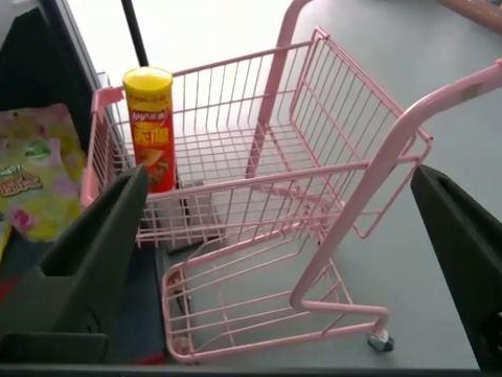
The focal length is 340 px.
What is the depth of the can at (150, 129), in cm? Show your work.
Actual size: about 6.2 cm
Endpoints: (131, 130), (172, 129)
Size in pixels = sqrt((172 - 131)^2 + (130 - 129)^2) = 41 px
Depth = focal length * actual size / size in pixels = 340 * 6.2 / 41 = 51.4 cm
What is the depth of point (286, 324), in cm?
103.6
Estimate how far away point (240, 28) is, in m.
2.612
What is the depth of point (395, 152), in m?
0.421
